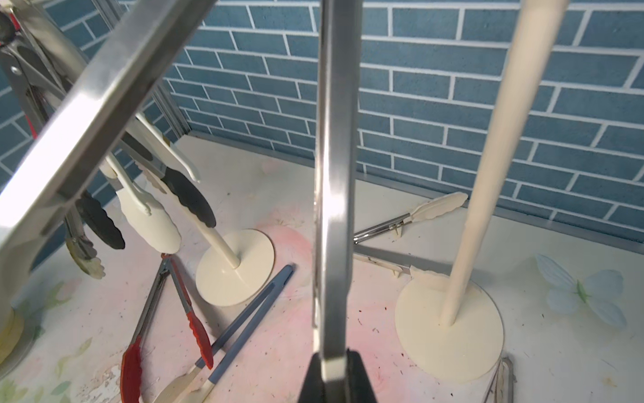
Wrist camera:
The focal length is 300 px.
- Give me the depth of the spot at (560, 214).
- Roughly 488mm from the viewpoint.
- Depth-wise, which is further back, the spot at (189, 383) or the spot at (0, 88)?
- The spot at (0, 88) is the farther one.
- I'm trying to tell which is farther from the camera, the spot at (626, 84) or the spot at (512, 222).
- The spot at (512, 222), I'd say.
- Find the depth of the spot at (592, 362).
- 374mm from the camera.
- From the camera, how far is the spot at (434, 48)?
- It's about 413mm away.
